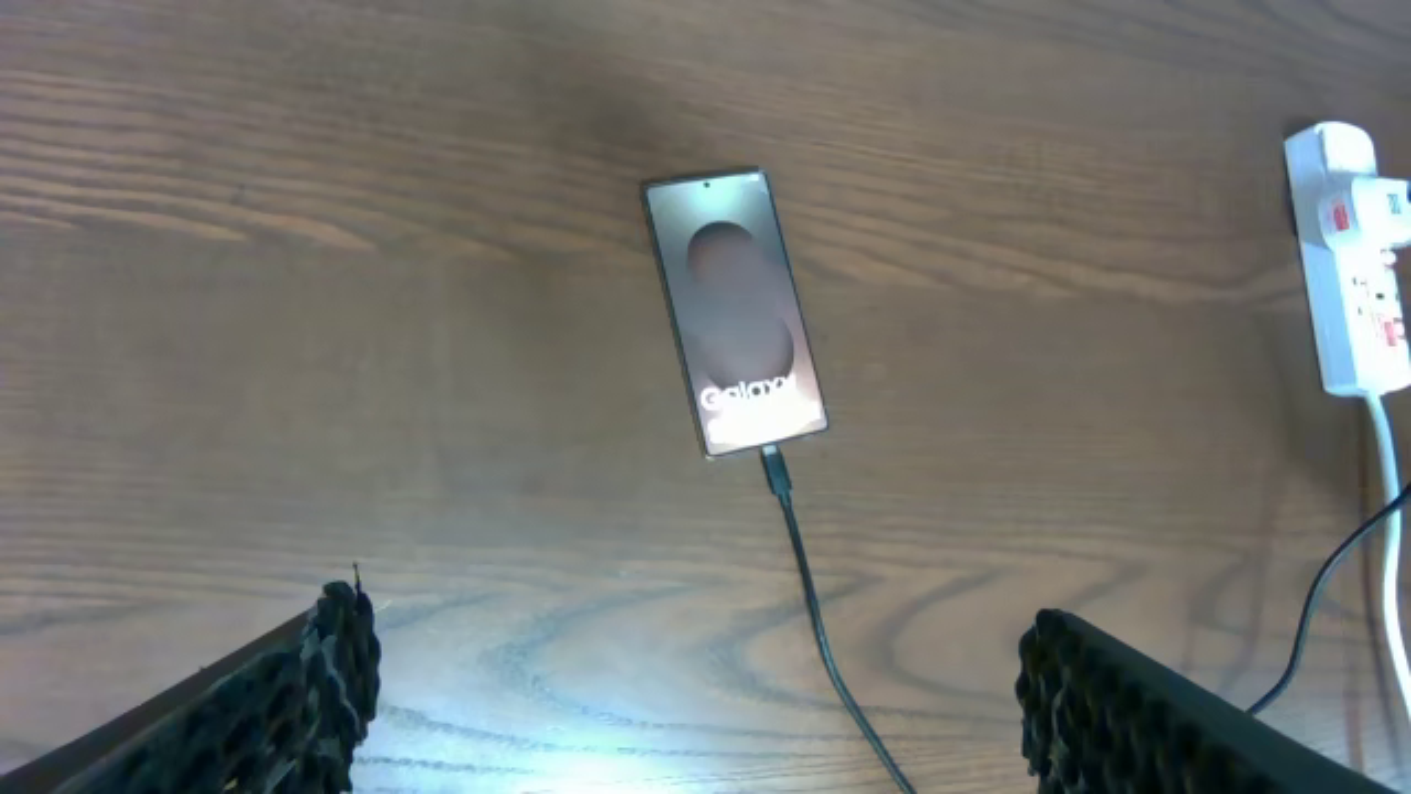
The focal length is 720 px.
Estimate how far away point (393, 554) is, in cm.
36.4
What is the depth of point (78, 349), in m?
0.344
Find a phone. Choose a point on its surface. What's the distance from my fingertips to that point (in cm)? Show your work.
Where the fingertips would meet: pixel (704, 651), depth ≈ 9.5 cm
Phone: pixel (713, 219), depth ≈ 42.3 cm
Forward = object depth − fingertip depth = 42.3 − 9.5 = 32.8 cm
Right of the fingertips ≈ 0.2 cm
Down from the fingertips ≈ -13.9 cm
Distance = √(forward² + right² + down²) = √(32.8² + 0.2² + (-13.9)²) = 35.6 cm
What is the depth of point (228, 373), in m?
0.358
